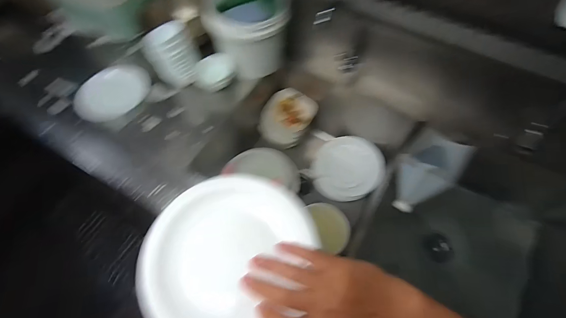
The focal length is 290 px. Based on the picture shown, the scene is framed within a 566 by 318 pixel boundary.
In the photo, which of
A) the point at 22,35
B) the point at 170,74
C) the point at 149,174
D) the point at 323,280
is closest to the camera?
the point at 323,280

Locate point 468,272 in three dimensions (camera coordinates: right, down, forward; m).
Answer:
(0.527, 0.321, 0.815)

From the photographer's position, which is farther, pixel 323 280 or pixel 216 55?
pixel 216 55

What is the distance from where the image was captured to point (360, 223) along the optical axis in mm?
981

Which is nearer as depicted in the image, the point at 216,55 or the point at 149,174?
the point at 149,174

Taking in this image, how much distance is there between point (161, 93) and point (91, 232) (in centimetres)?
126.5

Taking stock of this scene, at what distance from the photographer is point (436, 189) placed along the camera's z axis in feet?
2.496

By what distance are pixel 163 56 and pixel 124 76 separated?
17.7cm

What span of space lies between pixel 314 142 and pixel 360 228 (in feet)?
1.361

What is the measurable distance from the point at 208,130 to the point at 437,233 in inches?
29.92

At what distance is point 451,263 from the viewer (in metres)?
0.847

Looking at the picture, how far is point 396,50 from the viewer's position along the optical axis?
2.887 ft

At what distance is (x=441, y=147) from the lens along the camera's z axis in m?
0.798

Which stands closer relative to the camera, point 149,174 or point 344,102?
point 149,174

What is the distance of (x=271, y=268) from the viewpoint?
31.3cm

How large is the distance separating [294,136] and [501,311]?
0.788m

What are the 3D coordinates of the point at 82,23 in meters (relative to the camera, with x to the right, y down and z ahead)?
(-0.737, -0.498, 1.054)

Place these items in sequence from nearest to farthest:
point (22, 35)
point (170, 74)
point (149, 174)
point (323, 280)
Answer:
point (323, 280)
point (149, 174)
point (170, 74)
point (22, 35)

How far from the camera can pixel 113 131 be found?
0.797 meters

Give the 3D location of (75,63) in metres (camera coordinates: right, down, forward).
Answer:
(-0.774, -0.358, 1.070)

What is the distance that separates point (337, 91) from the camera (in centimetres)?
106.2

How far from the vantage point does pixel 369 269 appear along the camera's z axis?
31.0 cm

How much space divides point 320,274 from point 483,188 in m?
0.716
